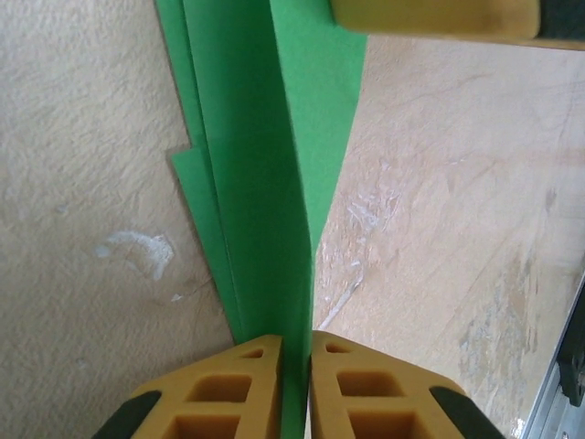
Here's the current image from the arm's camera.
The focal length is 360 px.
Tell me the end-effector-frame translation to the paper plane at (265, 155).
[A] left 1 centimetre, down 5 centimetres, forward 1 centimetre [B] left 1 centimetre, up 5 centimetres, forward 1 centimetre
B
